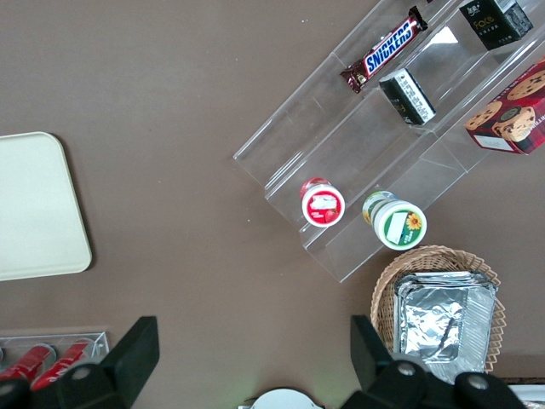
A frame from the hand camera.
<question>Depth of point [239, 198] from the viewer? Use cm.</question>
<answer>59.5</answer>
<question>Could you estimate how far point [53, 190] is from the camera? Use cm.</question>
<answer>59.3</answer>
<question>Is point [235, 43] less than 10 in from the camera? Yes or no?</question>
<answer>no</answer>
